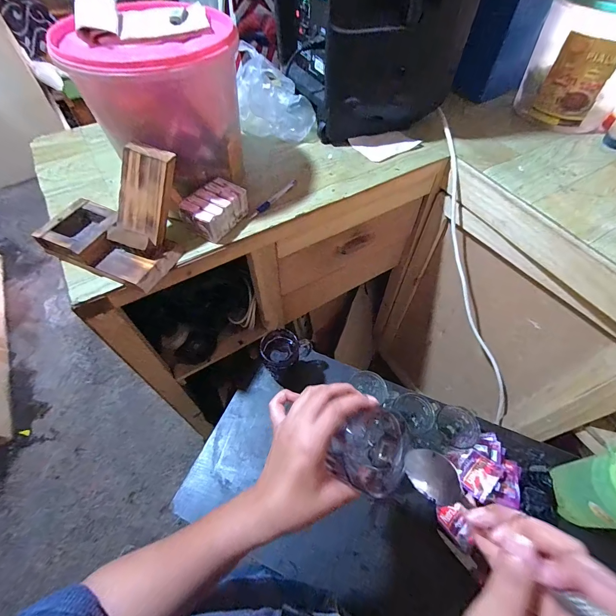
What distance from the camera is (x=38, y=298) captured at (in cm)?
181.7

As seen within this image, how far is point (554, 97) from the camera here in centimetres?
72.8

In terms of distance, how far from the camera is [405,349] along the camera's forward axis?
126.8 cm

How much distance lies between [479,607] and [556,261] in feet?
2.057

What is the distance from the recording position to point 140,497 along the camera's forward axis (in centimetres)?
128.9

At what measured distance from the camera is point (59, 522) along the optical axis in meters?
1.271

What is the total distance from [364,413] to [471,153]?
67.3cm

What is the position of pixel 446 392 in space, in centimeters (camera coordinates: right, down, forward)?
(48.6, 29.4, 114.0)

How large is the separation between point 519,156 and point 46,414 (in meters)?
1.953

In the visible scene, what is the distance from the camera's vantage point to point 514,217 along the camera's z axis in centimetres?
66.1

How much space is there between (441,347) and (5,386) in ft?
5.992

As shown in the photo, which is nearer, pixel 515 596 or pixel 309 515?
pixel 515 596

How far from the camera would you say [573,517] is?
0.568 m

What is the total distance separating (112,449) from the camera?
1.418 meters

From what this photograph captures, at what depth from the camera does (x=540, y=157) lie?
2.342ft

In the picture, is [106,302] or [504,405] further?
[504,405]

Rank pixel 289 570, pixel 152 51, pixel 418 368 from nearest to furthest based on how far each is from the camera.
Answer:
pixel 152 51
pixel 289 570
pixel 418 368

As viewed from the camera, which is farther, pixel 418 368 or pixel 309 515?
pixel 418 368

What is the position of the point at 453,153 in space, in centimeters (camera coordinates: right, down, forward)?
(32.6, -34.6, 72.1)

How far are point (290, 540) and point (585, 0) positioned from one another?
3.882 feet

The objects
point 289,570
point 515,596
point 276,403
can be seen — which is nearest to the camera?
point 515,596

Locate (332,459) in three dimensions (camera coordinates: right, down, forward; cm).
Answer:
(2.3, 13.9, 30.5)

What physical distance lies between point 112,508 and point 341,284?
1.233m
